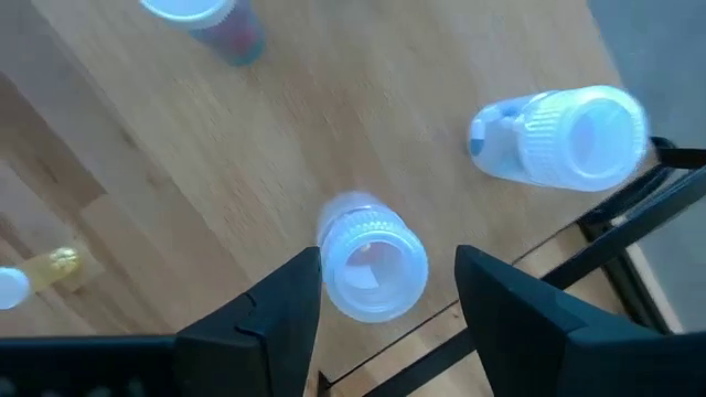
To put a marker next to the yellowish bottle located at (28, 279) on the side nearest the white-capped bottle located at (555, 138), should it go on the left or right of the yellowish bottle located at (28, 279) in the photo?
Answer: Right.
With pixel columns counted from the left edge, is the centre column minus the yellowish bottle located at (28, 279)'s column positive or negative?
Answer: Positive.
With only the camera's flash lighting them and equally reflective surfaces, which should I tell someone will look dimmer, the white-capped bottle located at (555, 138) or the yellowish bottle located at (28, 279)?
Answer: The yellowish bottle.
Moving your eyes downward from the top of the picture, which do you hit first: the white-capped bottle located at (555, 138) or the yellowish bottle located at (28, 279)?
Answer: The white-capped bottle.
